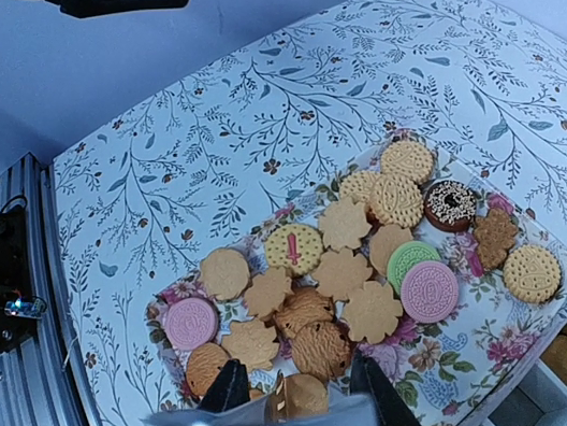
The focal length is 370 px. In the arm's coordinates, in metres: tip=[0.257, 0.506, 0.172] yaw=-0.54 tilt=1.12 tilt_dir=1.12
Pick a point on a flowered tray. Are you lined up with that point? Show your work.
Flowered tray: at (446, 365)
Spot straight below the gripper: (344, 407)
Error right in the picture ≈ 0.073 m
Error up in the picture ≈ 0.020 m
Picture right, in the arm's axes = (cos(yaw), sin(yaw)) = (cos(-0.54), sin(-0.54)) = (0.858, -0.514)
Picture up, in the arm's axes = (-sin(yaw), cos(yaw)) = (0.514, 0.858)
Move = error right × picture right + error up × picture up = 0.073 × (0.858, -0.514) + 0.020 × (0.514, 0.858) = (0.073, -0.020) m
Target = tip + move = (0.257, 0.506) + (0.073, -0.020) = (0.330, 0.486) m
Distance to move = √(0.073² + (-0.020)²) = 0.076 m
Lined up (within 0.02 m)? 0.076 ≥ 0.02, so no
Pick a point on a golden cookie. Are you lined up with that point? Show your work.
Golden cookie: at (343, 223)
Spot straight below the gripper: (344, 407)
Error right in the picture ≈ 0.011 m
Error up in the picture ≈ 0.136 m
Picture right, in the arm's axes = (cos(yaw), sin(yaw)) = (cos(-0.54), sin(-0.54)) = (0.858, -0.514)
Picture up, in the arm's axes = (-sin(yaw), cos(yaw)) = (0.514, 0.858)
Move = error right × picture right + error up × picture up = 0.011 × (0.858, -0.514) + 0.136 × (0.514, 0.858) = (0.079, 0.111) m
Target = tip + move = (0.257, 0.506) + (0.079, 0.111) = (0.336, 0.617) m
Distance to move = √(0.079² + 0.111²) = 0.136 m
Lined up (within 0.02 m)? 0.136 ≥ 0.02, so no
